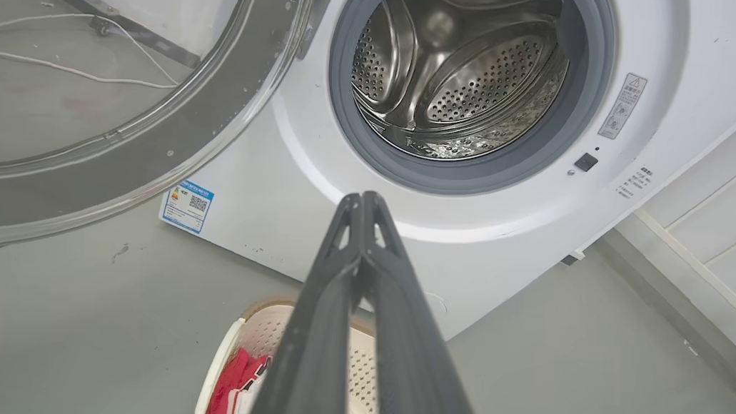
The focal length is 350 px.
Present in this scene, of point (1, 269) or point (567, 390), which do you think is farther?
point (567, 390)

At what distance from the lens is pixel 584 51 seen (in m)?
0.397

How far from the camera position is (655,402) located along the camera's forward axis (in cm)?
104.9

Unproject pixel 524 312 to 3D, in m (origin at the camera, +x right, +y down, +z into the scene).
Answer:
(0.454, 0.307, 1.036)

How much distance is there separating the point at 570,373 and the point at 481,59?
2.785 feet

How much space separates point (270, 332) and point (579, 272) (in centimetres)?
130.9

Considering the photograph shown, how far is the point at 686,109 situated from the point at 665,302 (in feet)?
5.459

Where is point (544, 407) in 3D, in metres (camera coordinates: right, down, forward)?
(0.405, 0.461, 0.824)

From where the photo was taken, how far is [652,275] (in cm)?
169.2

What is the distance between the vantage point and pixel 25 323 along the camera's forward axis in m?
0.458

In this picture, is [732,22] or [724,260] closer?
[732,22]

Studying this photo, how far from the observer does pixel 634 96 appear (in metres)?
0.416

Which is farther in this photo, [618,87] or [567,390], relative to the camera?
[567,390]

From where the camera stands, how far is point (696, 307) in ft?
5.552

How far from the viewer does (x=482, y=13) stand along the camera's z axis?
28.01 inches

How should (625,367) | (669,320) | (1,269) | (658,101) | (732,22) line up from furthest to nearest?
1. (669,320)
2. (625,367)
3. (1,269)
4. (658,101)
5. (732,22)

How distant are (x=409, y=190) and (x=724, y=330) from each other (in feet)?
6.793

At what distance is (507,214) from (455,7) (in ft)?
1.524

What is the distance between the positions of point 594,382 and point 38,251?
4.183 ft

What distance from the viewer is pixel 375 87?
82.1 cm

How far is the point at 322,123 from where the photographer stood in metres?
0.488

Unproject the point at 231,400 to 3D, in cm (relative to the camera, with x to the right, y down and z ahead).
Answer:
(-16.0, 22.7, 42.5)

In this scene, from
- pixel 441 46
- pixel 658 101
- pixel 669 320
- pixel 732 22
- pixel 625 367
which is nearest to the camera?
pixel 732 22
